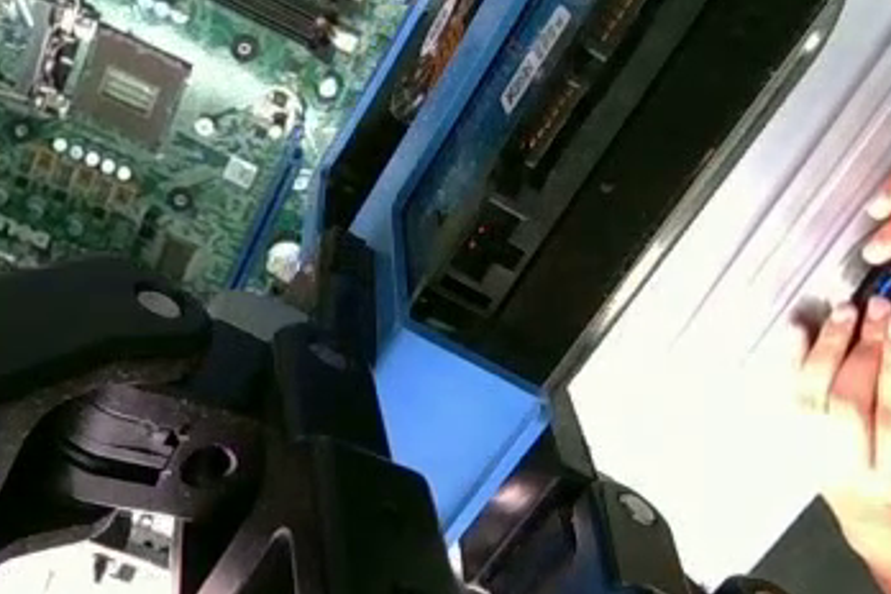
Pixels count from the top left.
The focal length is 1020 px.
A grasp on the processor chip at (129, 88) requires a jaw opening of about 0.040 meters.
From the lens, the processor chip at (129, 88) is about 0.435 meters away.
